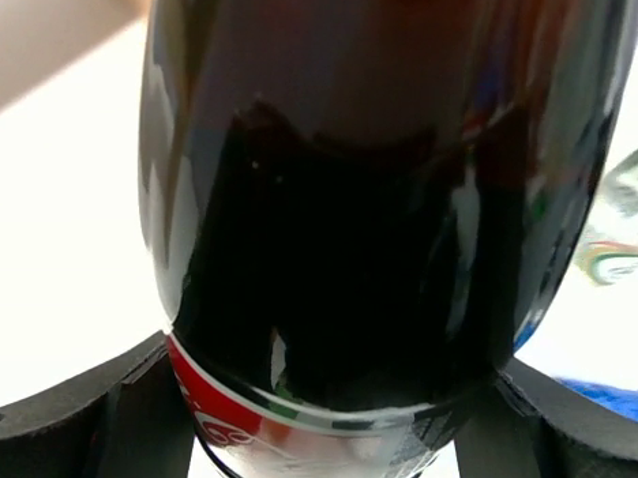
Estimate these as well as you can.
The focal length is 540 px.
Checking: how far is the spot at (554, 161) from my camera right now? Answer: 5.9 cm
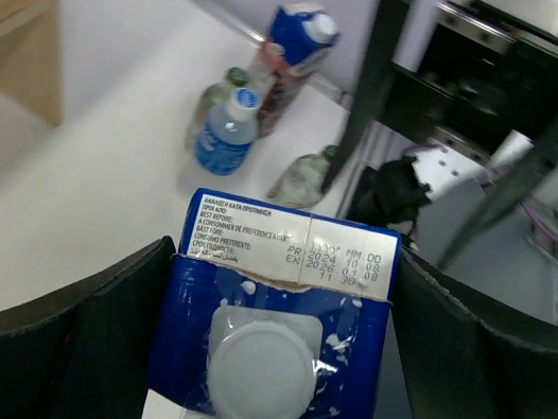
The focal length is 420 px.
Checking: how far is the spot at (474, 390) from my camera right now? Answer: 7.9 cm
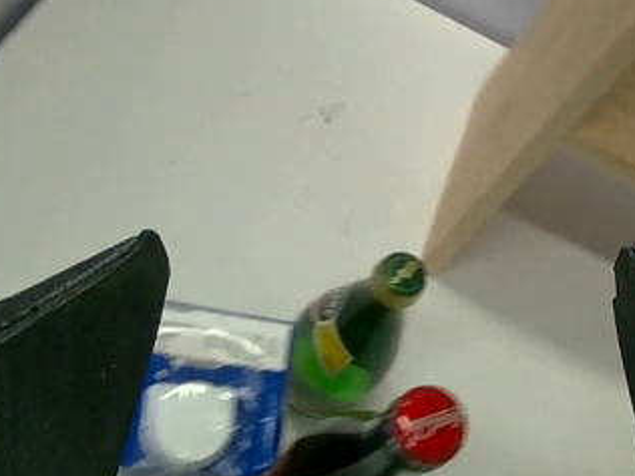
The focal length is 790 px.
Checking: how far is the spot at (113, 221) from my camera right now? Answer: 58.8 cm
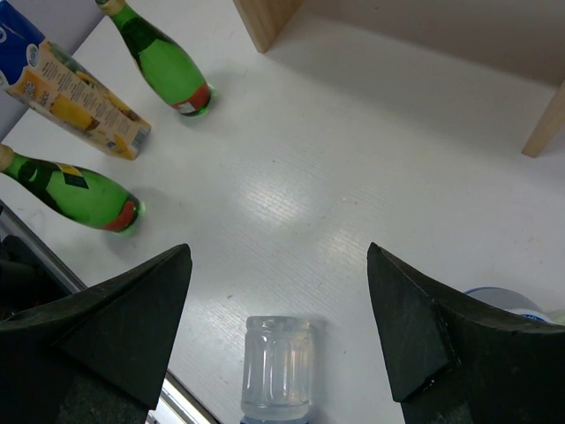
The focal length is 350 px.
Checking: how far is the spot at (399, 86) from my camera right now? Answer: 44.4 cm
